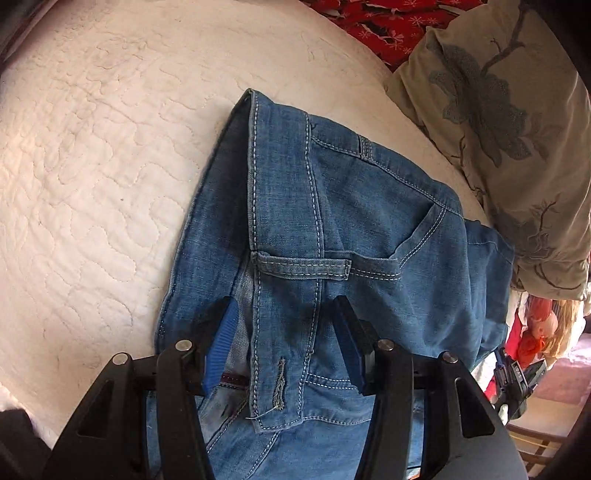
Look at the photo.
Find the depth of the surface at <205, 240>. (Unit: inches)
about 4.5 inches
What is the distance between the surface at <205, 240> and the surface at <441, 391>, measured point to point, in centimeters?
about 12.4 centimeters
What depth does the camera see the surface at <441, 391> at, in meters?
about 0.050 meters
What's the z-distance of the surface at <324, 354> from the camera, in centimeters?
about 12.4 centimeters
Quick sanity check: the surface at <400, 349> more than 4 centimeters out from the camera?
yes
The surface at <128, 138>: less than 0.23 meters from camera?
yes
